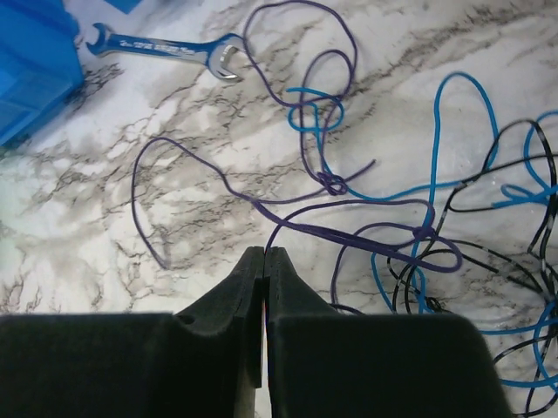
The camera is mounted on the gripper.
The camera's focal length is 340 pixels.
lateral correction for the wrench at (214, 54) - Left.
gripper tip distance to the blue bin at (41, 73) - 8.2 in.
